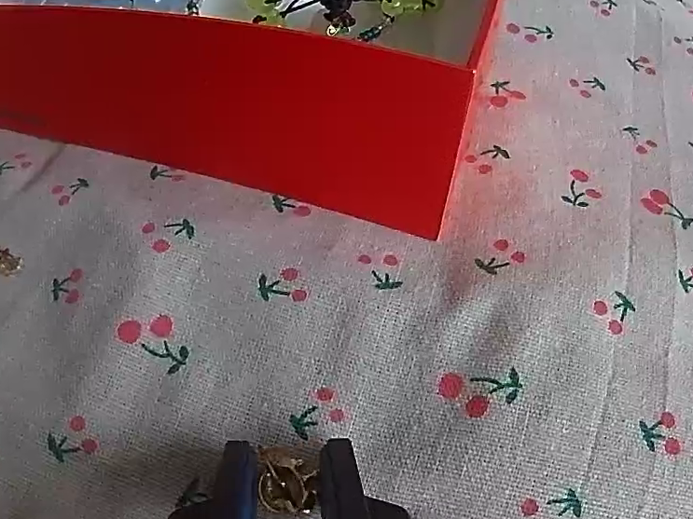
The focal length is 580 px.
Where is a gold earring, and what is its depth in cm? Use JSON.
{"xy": [287, 480], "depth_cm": 11.5}
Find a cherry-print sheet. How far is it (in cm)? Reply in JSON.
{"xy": [660, 263], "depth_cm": 13.6}
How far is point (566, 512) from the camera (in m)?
0.109
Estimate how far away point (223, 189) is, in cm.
16.0
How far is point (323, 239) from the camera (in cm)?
14.9
